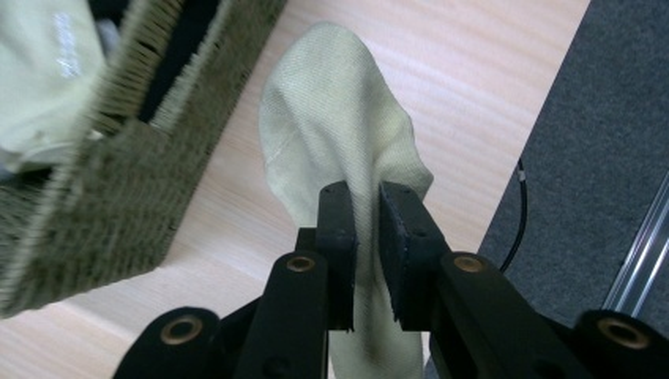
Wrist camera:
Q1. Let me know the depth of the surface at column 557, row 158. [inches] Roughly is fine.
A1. 34 inches.

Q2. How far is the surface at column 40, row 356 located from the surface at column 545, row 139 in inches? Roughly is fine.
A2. 39 inches.

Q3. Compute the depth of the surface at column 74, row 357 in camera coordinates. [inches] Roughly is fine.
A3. 10 inches.

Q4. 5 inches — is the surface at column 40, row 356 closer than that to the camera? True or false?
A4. False.

